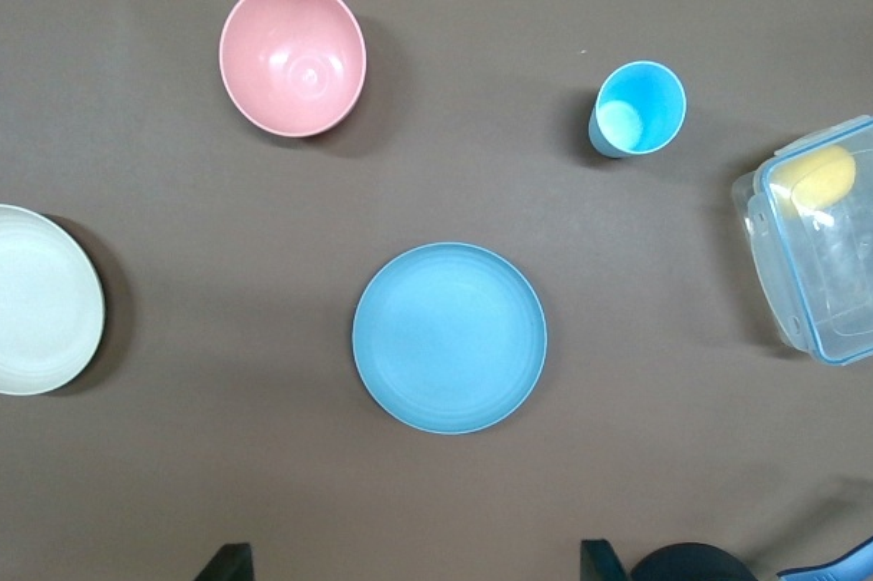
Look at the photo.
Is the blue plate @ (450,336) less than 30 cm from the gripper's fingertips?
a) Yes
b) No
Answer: b
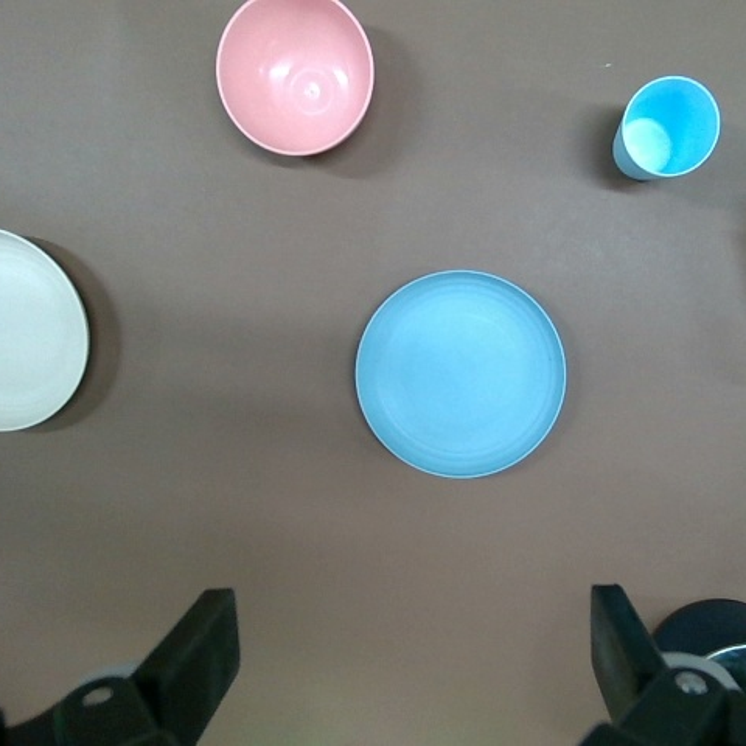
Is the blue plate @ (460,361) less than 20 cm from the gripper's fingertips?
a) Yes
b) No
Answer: b
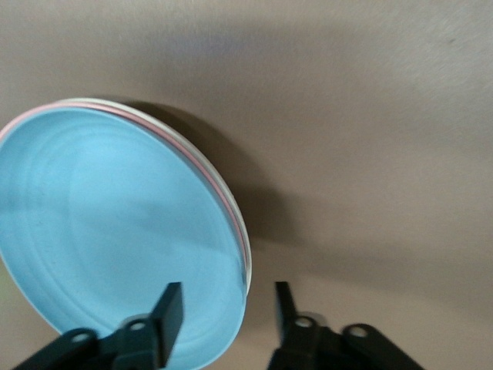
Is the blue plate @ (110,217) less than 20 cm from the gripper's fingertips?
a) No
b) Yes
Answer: b
